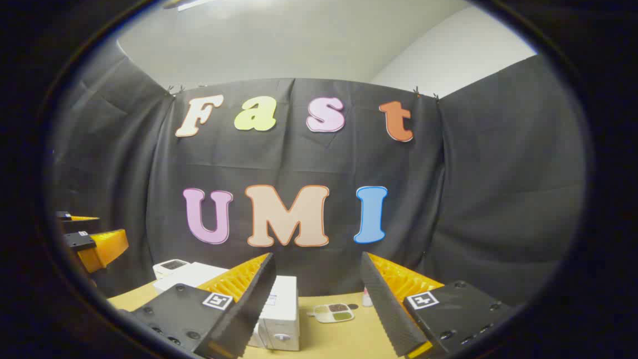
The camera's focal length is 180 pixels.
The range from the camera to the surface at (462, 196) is 685 mm.
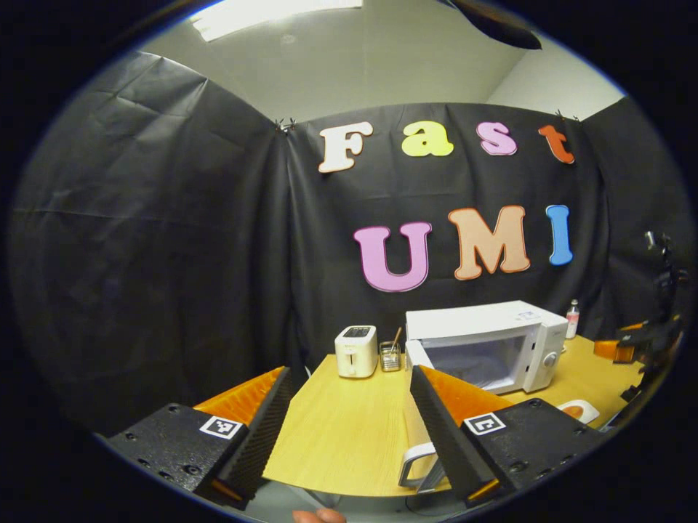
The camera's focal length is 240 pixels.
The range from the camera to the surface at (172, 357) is 396 mm.
